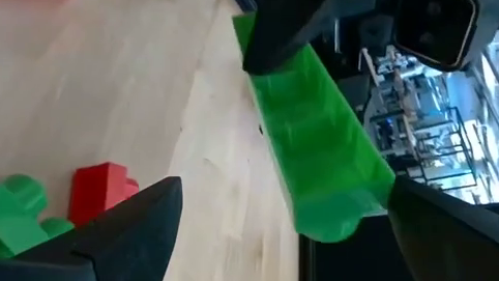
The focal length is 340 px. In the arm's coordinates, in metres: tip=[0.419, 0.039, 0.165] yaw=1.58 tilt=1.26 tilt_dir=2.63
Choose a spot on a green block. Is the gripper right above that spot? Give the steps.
Green block: pixel (336, 174)
Spot straight below the gripper: (281, 189)
Gap right in the picture ≈ 0.004 m
Gap up in the picture ≈ 0.002 m
Picture right, in the arm's axes = (cos(yaw), sin(yaw)) = (cos(1.58), sin(1.58)) = (-0.009, 1.000)
Picture up, in the arm's axes = (-sin(yaw), cos(yaw)) = (-1.000, -0.009)
Move = gap right × picture right + gap up × picture up = 0.004 × (-0.009, 1.000) + 0.002 × (-1.000, -0.009) = (-0.002, 0.004) m
Goal = tip + move = (0.419, 0.039) + (-0.002, 0.004) = (0.417, 0.043) m
Distance to move = √((-0.002)² + 0.004²) = 0.004 m
Lined up (within 0.02 m)? 0.004 < 0.02, so yes
